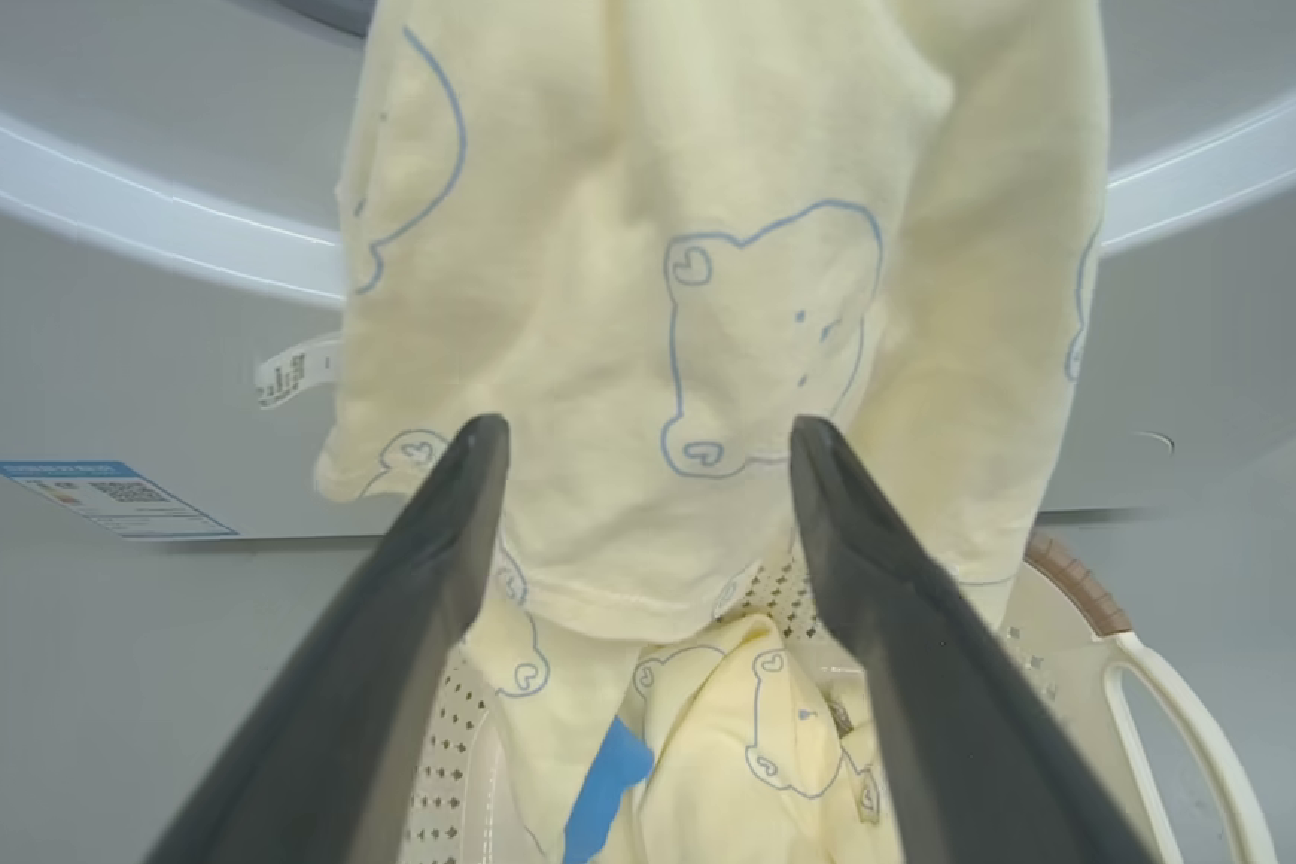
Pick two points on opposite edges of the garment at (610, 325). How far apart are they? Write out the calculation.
Physical size ≈ 18.2 cm
Opposite edges: (347, 305), (1078, 363)
Size in pixels = √((1078 − 347)² + (363 − 305)²) = 733 px
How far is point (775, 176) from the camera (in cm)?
14.3
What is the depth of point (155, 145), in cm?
16.7
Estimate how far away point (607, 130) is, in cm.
14.4
